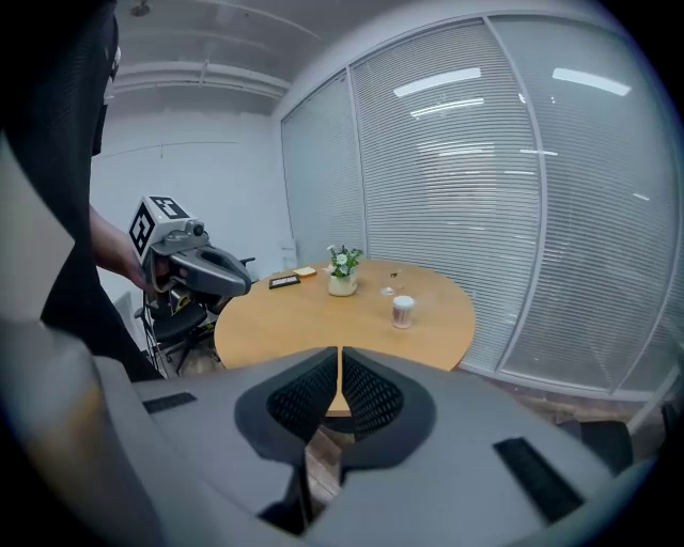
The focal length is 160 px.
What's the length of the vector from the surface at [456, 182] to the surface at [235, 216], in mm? Around 1986 millimetres, point to point.
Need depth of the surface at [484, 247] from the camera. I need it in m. The surface at [484, 247] sits about 0.691 metres away.
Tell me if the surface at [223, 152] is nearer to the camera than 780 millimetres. No
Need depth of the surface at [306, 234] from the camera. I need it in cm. It's 172.9 centimetres away.
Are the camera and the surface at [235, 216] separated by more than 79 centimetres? Yes
